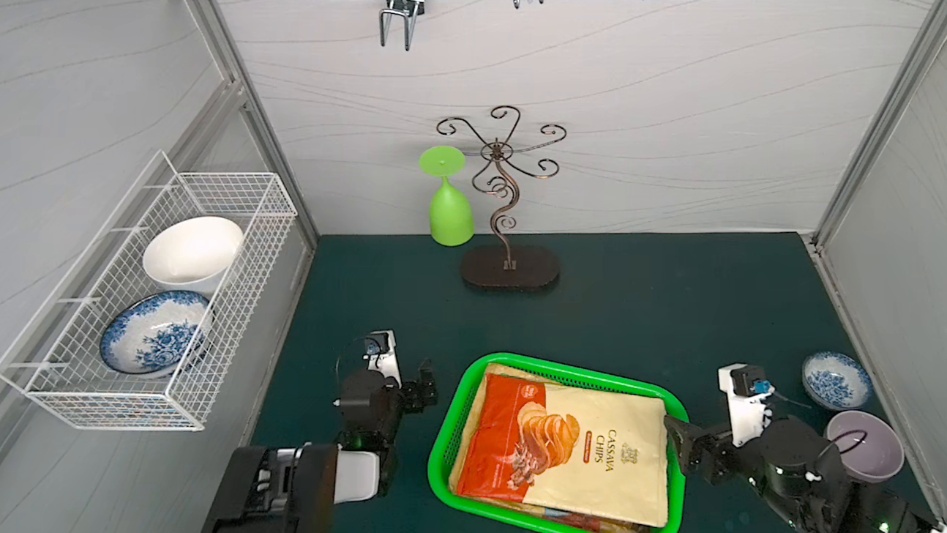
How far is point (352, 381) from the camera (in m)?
0.740
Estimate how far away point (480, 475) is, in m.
0.770
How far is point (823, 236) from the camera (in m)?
1.260
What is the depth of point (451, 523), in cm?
76.9
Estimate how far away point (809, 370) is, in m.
0.982
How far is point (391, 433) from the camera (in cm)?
77.5
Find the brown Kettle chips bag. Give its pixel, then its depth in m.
(607, 527), 0.788 m
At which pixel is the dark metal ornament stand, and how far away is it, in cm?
(487, 268), 117.1 cm
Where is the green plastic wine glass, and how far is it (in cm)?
(455, 228), 98.8 cm
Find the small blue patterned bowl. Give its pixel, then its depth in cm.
(838, 381), 99.3 cm
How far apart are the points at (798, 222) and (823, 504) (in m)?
0.880
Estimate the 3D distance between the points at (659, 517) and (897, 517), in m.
0.301
